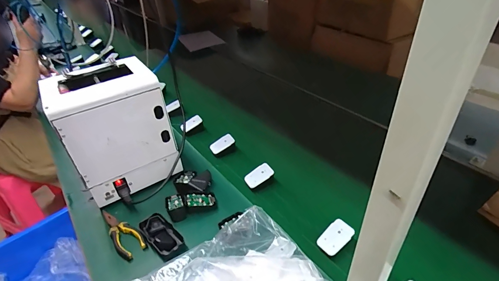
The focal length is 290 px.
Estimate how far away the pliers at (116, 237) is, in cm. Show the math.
Edges: (101, 211), (147, 248)
Actual size across the line of sight ~ 12.6 cm
Size in the image = sqrt((147 - 101)**2 + (248 - 211)**2) = 59 px
Distance = focal length * actual size / size in the image = 290 * 12.6 / 59 = 61.9 cm
